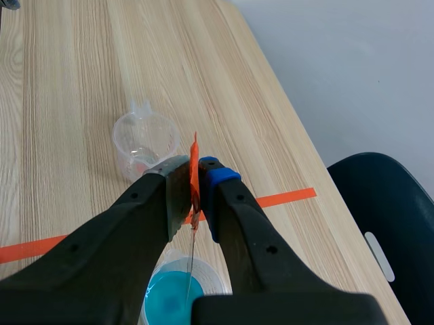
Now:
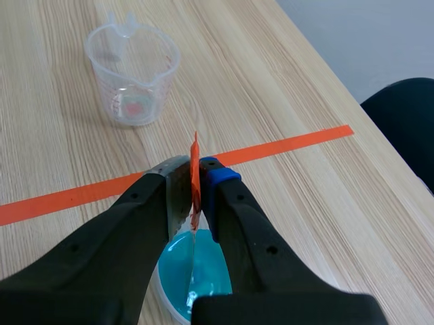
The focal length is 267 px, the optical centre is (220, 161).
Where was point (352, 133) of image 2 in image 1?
[315, 195]
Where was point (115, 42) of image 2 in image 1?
[134, 122]
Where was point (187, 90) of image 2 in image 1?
[185, 152]
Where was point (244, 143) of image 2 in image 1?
hidden
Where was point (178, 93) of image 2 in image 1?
[177, 154]
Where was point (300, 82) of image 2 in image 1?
[278, 147]
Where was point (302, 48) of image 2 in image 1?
[286, 115]
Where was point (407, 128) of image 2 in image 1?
[365, 192]
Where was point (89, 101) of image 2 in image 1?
[108, 159]
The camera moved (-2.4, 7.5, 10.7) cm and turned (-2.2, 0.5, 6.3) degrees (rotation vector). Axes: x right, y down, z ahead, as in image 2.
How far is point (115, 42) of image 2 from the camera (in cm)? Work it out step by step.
Same point in image 1: (134, 122)
Lens distortion: small
Without the rotation = (134, 122) rotated by (2.2, -0.5, -6.3) degrees = (127, 121)
Disparity in y = 121 - 42 = 79 px
Pixels from centre = 121 - 161 = -40 px
Depth = (focal length * move down - pixels from centre * move ahead) / disparity = (267 * 7.5 - (-40) * 10.7) / 79 = (2002.5 - (-428)) / 79 = 2430.5 / 79 = 30.8 cm
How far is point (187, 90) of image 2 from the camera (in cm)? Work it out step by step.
Same point in image 1: (185, 152)
Lens distortion: small
Without the rotation = (185, 152) rotated by (2.2, -0.5, -6.3) degrees = (181, 146)
Disparity in y = 146 - 90 = 56 px
Pixels from centre = 146 - 161 = -15 px
Depth = (focal length * move down - pixels from centre * move ahead) / disparity = (267 * 7.5 - (-15) * 10.7) / 56 = (2002.5 - (-160.5)) / 56 = 2163 / 56 = 38.6 cm
